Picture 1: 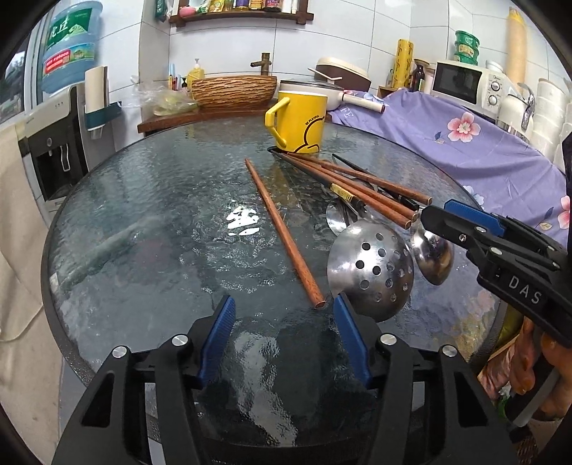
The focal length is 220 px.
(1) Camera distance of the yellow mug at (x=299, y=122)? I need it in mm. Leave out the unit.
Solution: 311
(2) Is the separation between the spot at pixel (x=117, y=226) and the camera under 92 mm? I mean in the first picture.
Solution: no
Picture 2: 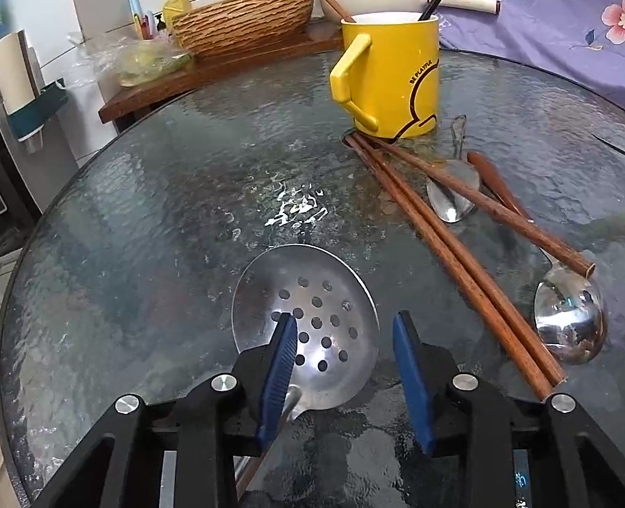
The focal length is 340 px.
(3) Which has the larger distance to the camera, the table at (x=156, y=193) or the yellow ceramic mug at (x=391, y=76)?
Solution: table
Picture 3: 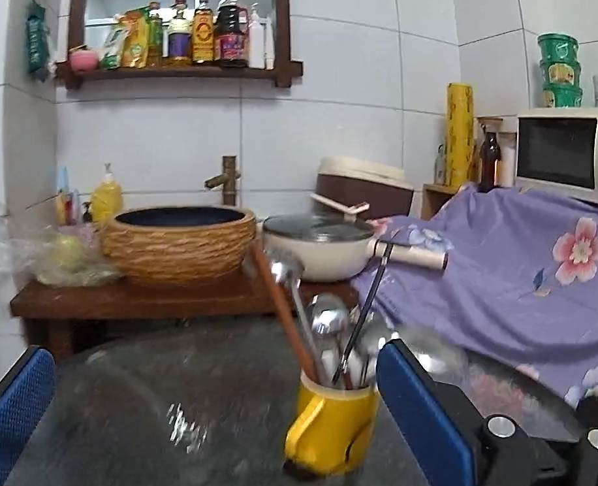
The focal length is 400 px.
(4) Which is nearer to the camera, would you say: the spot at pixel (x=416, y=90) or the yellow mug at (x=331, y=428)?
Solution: yellow mug at (x=331, y=428)
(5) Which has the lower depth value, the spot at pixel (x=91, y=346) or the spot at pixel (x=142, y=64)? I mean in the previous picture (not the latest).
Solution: spot at pixel (x=91, y=346)
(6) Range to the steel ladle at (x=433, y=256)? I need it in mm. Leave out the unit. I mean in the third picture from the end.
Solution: 147
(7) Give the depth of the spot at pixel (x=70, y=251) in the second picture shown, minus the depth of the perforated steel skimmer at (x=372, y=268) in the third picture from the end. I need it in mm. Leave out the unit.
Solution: 130
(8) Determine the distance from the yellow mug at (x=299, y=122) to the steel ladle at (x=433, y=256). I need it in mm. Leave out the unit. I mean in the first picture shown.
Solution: 277
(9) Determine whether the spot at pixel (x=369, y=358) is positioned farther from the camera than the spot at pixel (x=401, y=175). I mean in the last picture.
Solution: no
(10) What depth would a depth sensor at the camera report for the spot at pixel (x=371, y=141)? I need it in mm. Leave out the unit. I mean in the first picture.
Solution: 493
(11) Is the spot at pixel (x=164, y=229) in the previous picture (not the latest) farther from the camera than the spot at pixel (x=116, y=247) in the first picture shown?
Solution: yes
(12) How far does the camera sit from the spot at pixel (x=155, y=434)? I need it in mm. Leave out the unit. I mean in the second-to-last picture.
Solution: 68
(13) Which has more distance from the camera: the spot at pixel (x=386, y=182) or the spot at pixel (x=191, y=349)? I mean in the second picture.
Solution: spot at pixel (x=386, y=182)
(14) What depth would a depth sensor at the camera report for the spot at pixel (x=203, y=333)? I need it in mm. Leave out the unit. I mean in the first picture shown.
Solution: 80
